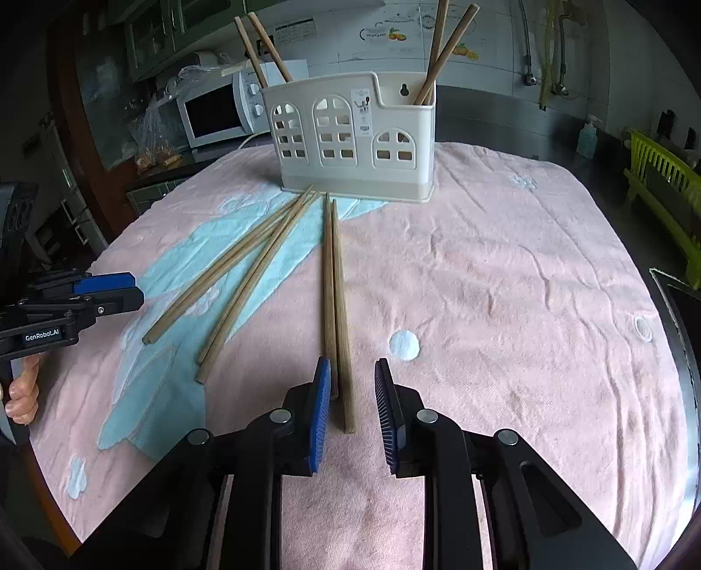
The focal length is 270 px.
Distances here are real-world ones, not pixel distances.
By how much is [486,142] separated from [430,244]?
0.91 metres

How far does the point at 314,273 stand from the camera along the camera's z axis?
21.3 cm

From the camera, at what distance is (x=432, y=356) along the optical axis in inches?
6.03

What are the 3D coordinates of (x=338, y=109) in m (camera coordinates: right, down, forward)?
(-0.011, -0.188, 0.222)

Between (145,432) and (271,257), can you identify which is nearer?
(145,432)

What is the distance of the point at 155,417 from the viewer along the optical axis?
0.450ft

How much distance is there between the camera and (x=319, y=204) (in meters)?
0.29

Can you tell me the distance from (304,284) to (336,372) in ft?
0.27

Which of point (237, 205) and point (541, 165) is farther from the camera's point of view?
point (541, 165)

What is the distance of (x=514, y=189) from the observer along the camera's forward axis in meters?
0.29

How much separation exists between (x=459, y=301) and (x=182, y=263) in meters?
0.27

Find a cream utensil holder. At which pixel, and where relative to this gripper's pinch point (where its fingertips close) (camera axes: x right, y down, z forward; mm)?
(355,145), offset (5, -195, 118)

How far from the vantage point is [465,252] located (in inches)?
8.21

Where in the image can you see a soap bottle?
(587, 138)

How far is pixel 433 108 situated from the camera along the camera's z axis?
0.672ft

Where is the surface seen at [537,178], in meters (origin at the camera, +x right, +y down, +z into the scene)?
(0.299, -0.191, 0.322)

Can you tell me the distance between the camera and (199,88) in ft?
2.02

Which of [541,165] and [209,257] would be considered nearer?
[209,257]

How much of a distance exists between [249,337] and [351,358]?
7.3 centimetres
